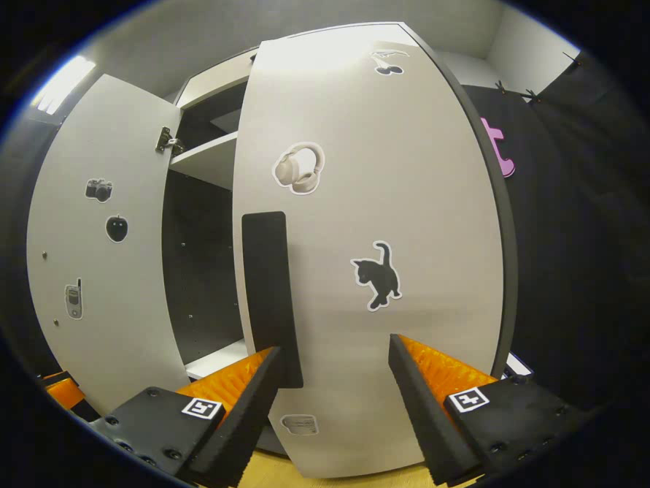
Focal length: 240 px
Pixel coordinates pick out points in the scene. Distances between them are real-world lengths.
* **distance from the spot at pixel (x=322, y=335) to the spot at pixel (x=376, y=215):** 136 mm
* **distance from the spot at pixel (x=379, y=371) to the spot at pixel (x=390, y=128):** 278 mm
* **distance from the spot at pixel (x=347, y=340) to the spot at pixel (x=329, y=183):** 167 mm
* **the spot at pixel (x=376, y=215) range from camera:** 203 mm
